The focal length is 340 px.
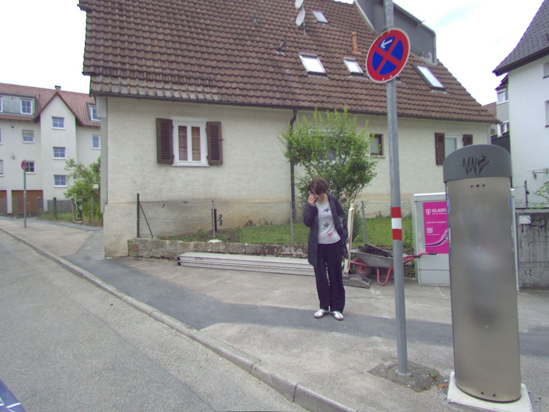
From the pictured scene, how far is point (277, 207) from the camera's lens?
9682 mm

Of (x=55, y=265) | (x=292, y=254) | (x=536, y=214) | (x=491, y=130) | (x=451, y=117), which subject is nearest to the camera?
(x=536, y=214)

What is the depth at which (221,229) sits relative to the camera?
347 inches

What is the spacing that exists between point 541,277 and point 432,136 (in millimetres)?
7760

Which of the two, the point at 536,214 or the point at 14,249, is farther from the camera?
the point at 14,249

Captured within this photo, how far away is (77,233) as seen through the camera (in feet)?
39.0

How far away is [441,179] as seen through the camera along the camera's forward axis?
1235 cm

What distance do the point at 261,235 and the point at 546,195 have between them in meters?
13.0

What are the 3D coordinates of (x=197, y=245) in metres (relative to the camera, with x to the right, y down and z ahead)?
(-1.70, 0.85, 7.41)

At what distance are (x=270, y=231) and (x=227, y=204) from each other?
4.92 feet

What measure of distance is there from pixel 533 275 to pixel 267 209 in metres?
5.90

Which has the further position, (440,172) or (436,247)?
(440,172)

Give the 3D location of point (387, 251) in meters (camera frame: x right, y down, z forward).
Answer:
(1.93, 0.76, 5.97)

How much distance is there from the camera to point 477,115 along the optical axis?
1296cm

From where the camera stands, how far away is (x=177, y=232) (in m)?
8.38

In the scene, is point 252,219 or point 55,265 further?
point 252,219

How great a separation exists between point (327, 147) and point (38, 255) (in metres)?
7.88

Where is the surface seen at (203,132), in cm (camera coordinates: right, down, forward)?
(-189, -191, 904)

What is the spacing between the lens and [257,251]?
7.05 m

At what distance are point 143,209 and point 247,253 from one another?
2.93 m

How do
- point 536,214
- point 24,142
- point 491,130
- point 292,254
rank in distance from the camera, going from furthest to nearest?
point 24,142
point 491,130
point 292,254
point 536,214

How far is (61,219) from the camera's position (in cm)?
1718

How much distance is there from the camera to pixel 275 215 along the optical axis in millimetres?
9672
